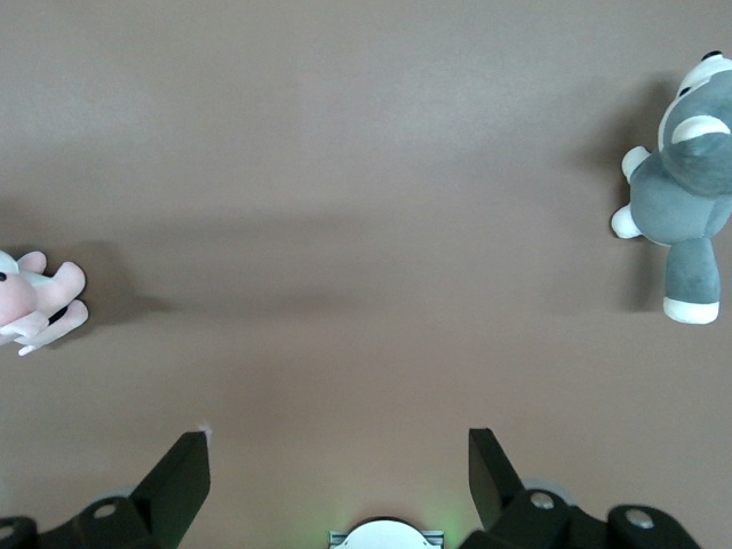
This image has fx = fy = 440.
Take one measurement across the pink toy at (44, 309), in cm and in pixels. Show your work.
Real span ~ 12.2 cm
Opposite edges: (44, 254), (44, 344)
Span in the image = 344 - 254 = 90 px
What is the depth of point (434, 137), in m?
0.544
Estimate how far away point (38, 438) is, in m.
0.683
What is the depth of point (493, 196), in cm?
56.0
